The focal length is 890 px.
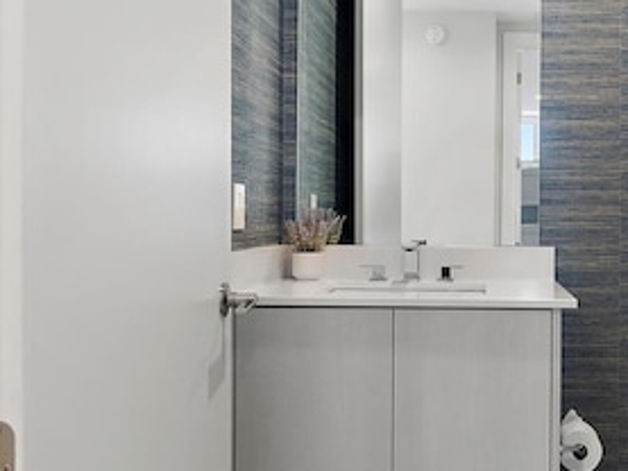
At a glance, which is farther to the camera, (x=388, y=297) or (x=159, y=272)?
(x=388, y=297)

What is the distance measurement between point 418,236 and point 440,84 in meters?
0.46

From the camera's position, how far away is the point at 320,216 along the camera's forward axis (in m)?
2.66

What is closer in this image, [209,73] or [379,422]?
[209,73]

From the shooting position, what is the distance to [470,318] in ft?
6.54

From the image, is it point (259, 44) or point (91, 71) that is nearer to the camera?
point (91, 71)

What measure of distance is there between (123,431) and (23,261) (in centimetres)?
34

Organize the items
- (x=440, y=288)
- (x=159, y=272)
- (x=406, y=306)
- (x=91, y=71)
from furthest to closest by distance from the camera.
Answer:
(x=440, y=288) → (x=406, y=306) → (x=159, y=272) → (x=91, y=71)

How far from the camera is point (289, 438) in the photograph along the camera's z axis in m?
2.08

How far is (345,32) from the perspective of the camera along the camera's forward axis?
106 inches

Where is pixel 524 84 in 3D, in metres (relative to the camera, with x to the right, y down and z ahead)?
(0.64, -0.46, 2.63)

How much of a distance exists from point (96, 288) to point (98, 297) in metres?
0.01

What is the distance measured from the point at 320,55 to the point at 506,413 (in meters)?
1.24

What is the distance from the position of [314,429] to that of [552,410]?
0.54m

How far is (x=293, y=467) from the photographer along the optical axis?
6.85 ft

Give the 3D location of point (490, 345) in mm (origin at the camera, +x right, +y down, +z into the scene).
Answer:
(399, 249, 1988)

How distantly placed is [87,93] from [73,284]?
0.70 ft

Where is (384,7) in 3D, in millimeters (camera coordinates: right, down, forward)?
(212, -682, 2667)

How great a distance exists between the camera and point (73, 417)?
1.06 m

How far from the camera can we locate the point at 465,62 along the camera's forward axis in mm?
2643

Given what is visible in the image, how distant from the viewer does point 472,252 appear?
2.67 meters

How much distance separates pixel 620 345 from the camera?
2.59 meters

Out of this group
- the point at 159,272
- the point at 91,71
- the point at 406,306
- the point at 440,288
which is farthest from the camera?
the point at 440,288
